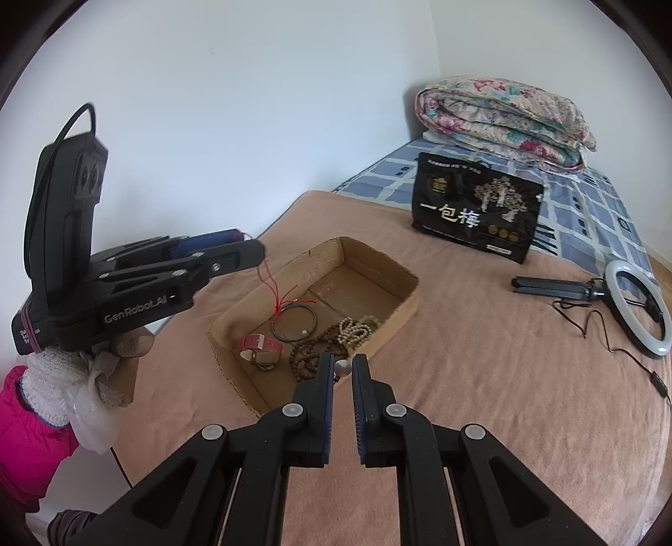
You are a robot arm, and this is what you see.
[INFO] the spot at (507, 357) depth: 28.6 cm
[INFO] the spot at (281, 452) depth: 6.1 cm
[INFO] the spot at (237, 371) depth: 31.4 cm
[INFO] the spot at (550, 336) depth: 28.6 cm
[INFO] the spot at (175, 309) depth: 10.6 cm
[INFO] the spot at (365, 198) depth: 62.9 cm
